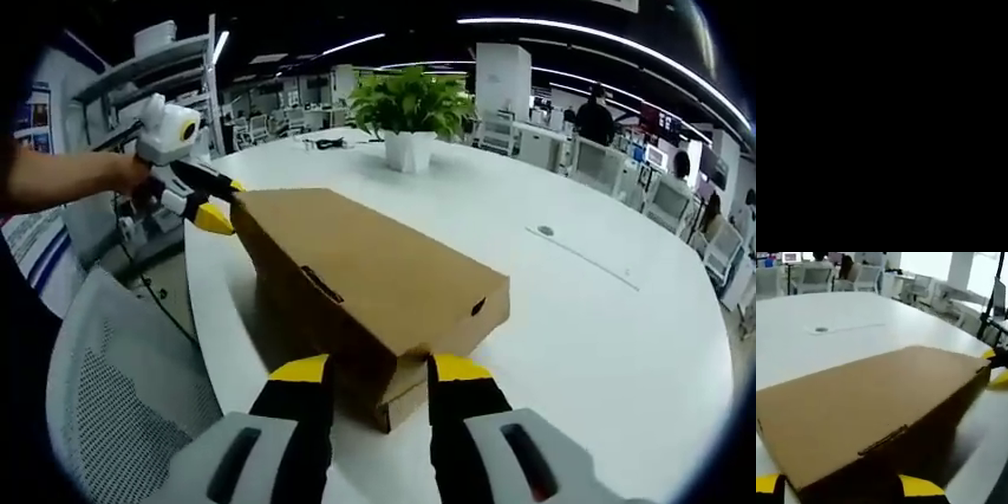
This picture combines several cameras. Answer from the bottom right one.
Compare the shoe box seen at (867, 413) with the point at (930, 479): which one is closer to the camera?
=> shoe box seen at (867, 413)
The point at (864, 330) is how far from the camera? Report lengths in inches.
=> 25.1
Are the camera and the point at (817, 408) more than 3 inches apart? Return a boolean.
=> True
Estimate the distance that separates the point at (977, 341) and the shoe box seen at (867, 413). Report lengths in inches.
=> 34.7
